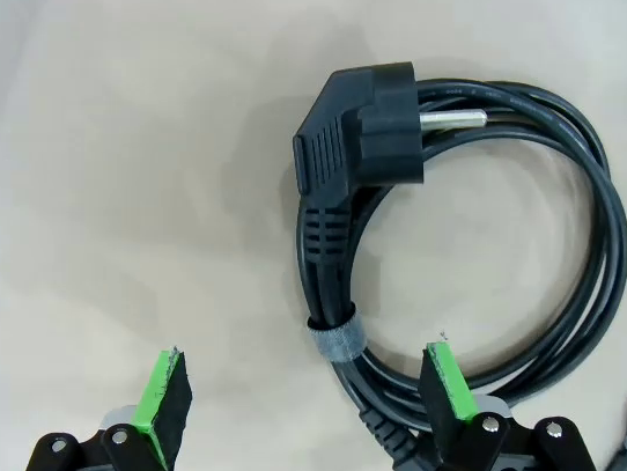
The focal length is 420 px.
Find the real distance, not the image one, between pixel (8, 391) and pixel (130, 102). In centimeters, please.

14.9 centimeters

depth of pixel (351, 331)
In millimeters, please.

144 millimeters

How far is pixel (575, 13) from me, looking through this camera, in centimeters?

14.0 centimeters

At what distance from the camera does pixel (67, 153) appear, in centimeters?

13.3 centimeters

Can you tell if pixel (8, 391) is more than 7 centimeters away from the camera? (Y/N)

Y

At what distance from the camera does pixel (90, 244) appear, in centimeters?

14.3 centimeters

